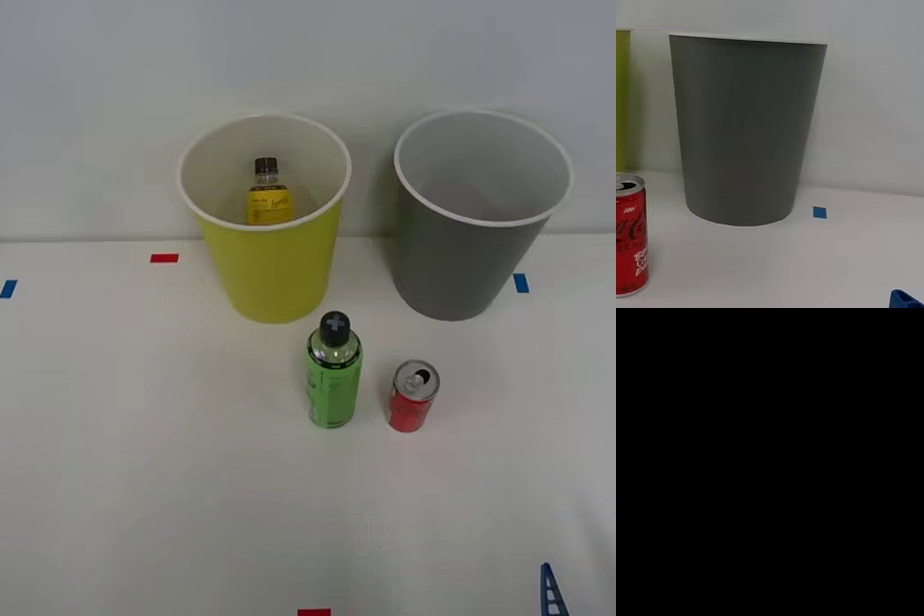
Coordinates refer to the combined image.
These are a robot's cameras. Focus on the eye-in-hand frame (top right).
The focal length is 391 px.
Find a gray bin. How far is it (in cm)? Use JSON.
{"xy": [748, 132], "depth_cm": 45.8}
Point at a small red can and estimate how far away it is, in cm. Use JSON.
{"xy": [616, 234], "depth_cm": 33.2}
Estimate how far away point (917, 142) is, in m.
0.63
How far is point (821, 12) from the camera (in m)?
0.57
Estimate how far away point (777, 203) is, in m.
0.52
